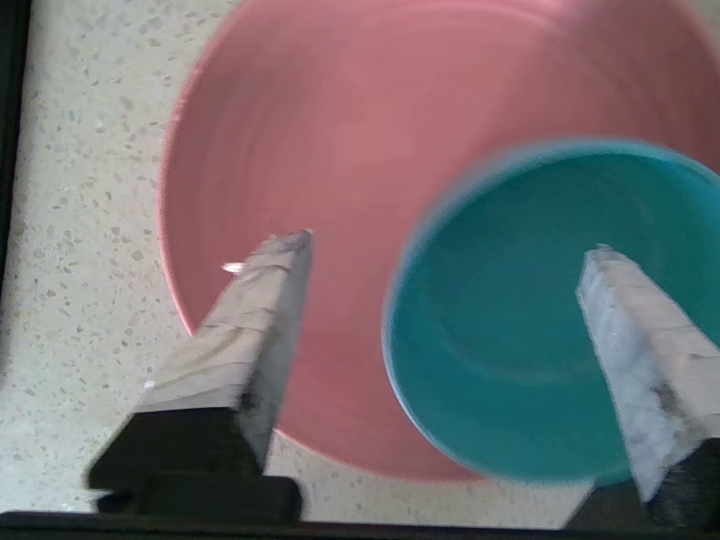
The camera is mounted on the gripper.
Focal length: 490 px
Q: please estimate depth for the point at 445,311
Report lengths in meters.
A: Its depth is about 0.19 meters.
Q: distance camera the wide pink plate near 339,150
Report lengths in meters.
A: Around 0.18 meters.
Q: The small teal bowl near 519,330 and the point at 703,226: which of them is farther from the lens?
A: The small teal bowl near 519,330 is further away.
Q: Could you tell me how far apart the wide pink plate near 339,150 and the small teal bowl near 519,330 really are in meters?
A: It's about 0.10 meters.
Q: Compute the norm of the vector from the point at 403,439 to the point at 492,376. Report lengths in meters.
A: 0.05 meters or so.
